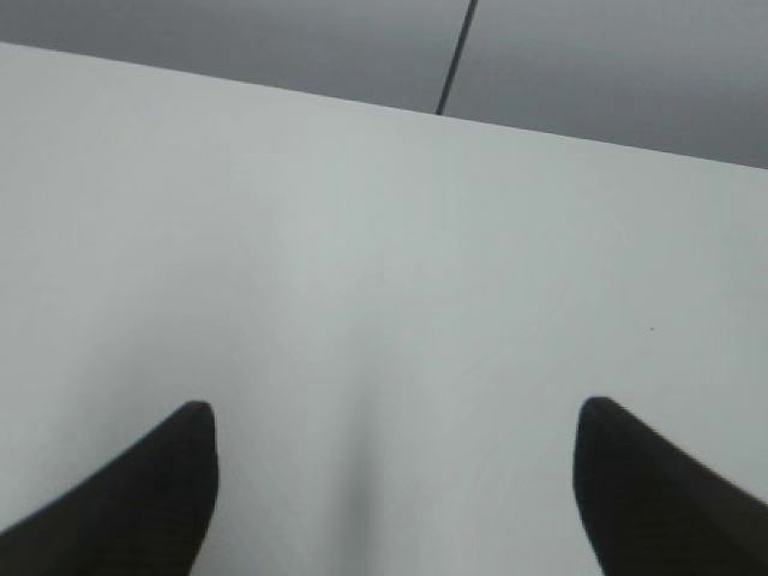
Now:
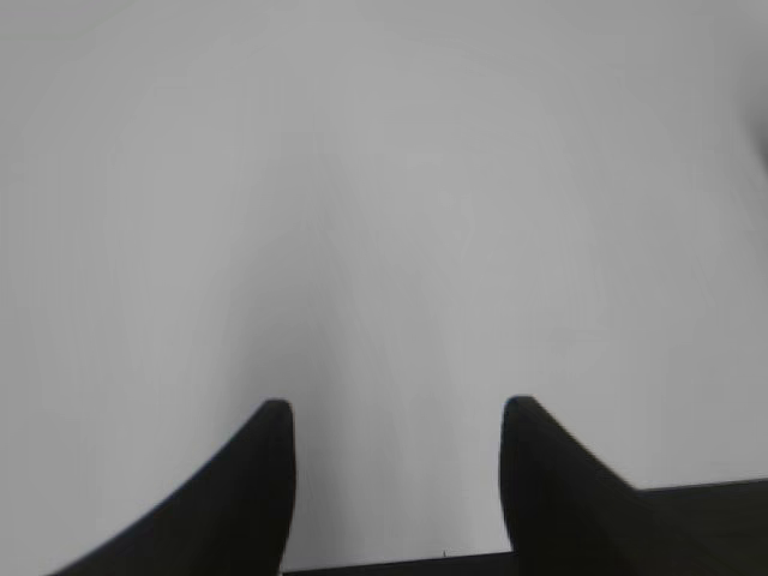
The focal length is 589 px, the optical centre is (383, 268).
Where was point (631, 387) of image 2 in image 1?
out of view
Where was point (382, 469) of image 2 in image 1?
out of view
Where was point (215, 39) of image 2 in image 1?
[121, 290]
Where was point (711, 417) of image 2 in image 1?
out of view
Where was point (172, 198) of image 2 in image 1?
out of view
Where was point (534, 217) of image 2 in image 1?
out of view
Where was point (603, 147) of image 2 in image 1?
out of view
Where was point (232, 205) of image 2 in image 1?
out of view
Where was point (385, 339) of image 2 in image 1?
out of view
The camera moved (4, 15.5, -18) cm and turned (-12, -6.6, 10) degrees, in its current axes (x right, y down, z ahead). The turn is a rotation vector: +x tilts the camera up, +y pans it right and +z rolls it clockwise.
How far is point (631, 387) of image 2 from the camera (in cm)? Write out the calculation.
Same point in image 1: out of view, so can't triangulate
Depth by eye: about 34.0 cm
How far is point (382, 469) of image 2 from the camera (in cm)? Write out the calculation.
Same point in image 1: out of view, so can't triangulate
Depth by eye: about 32.1 cm
